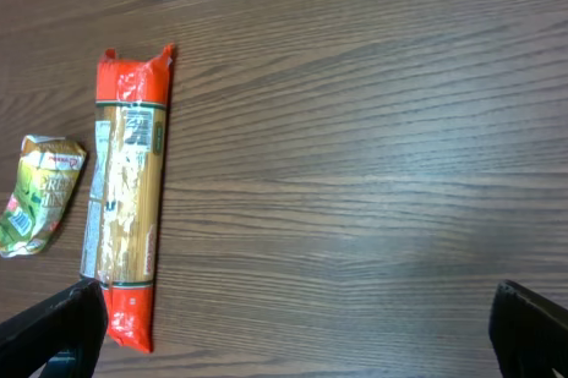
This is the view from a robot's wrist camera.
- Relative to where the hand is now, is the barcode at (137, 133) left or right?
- left
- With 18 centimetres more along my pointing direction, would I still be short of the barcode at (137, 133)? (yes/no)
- yes
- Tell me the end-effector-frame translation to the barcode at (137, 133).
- 16.1 centimetres to the left, 7.4 centimetres down, 29.8 centimetres forward
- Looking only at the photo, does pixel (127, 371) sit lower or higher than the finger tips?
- lower
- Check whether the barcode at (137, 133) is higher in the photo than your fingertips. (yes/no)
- yes
